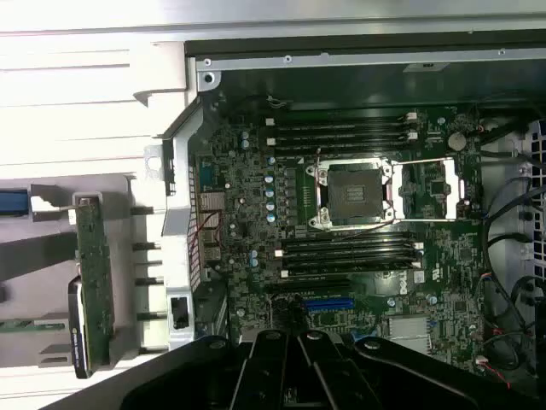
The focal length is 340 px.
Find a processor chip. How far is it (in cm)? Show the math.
Pixel: (355, 191)
Endpoints: (329, 195), (382, 192)
Apparent size = √((382 - 329)² + (195 - 192)²) = 53 px
True size ≈ 5.8 cm
Distance from the camera = focal length × true size / apparent size = 340 × 5.8 / 53 = 37.2 cm
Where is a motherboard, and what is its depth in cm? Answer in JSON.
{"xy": [339, 217], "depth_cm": 36.1}
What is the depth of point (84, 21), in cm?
36.5
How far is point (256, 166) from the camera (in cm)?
35.7
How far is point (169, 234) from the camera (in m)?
0.209
